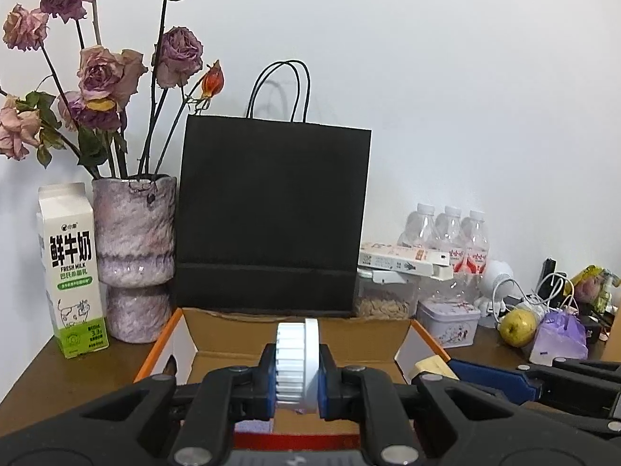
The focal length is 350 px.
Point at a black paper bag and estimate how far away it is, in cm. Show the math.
Position in the image: (271, 199)
Endpoints: (177, 209), (361, 225)
Span in pixels = sqrt((361 - 177)**2 + (225 - 209)**2) = 185 px
Real span ~ 24.8 cm
Depth = focal length * real span / span in pixels = 350 * 24.8 / 185 = 46.9 cm
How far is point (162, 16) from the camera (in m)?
0.282
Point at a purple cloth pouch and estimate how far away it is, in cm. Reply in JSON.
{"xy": [560, 334], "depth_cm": 45.1}
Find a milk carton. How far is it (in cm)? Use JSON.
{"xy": [66, 214], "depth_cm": 37.3}
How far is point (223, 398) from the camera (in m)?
0.081
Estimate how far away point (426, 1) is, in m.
0.501
